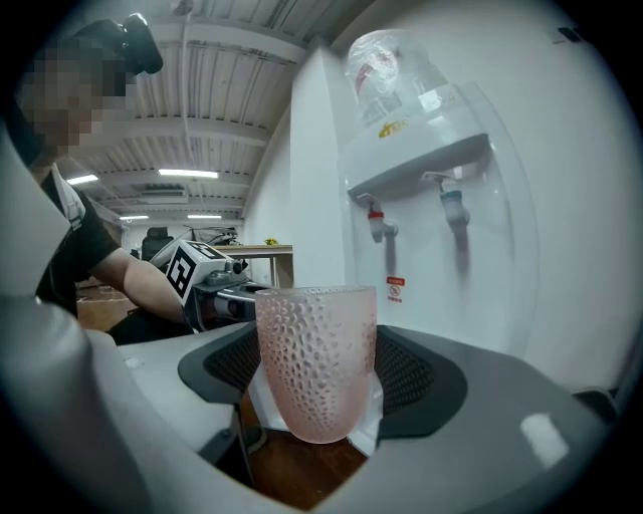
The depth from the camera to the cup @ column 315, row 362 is 6.0 cm.
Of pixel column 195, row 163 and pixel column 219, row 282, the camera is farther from pixel column 195, row 163.
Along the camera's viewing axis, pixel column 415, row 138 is 16.9 cm out.
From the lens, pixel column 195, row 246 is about 17.4 cm away.
